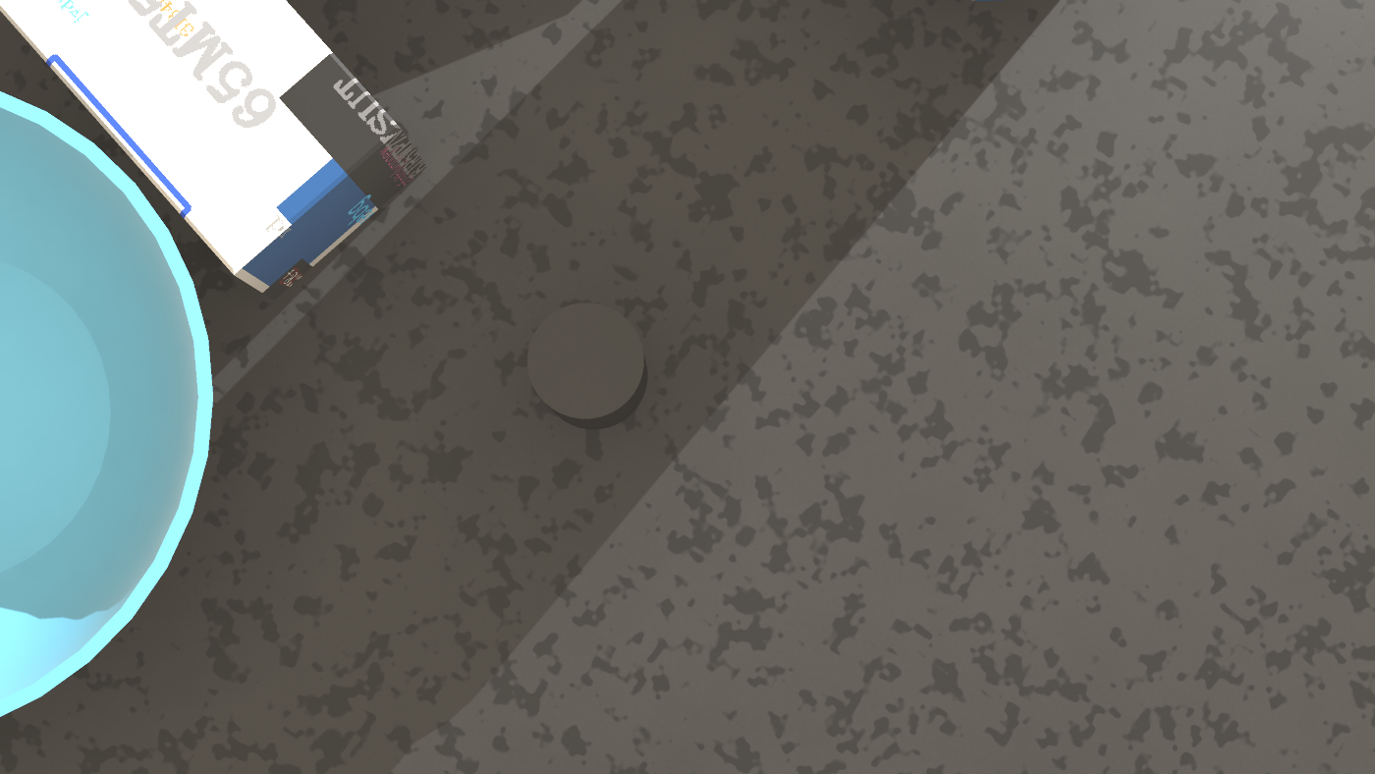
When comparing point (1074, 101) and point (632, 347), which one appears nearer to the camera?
point (632, 347)

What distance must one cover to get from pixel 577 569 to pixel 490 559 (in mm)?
19

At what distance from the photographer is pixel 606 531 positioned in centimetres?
41.5

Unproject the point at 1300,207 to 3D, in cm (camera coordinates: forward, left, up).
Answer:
(42.2, -13.7, 4.0)

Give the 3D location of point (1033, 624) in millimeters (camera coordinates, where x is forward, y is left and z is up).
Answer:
(413, -76, -52)

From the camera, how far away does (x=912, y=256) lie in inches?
16.57

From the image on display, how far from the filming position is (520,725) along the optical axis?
1.351 feet

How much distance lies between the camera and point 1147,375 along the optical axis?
418 millimetres

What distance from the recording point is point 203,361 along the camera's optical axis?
0.38 m

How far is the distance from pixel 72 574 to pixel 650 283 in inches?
5.49

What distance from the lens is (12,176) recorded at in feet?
1.32

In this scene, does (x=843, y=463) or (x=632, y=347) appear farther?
(x=843, y=463)

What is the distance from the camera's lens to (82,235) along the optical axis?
1.330 ft

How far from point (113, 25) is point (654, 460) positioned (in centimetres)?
14.6

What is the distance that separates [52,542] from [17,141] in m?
0.09

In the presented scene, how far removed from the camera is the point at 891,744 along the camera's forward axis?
0.41 metres

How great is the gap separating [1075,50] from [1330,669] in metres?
0.15

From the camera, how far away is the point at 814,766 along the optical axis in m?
0.41

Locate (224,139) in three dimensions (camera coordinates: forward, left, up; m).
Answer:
(0.384, 0.094, 0.050)

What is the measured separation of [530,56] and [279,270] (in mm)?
75
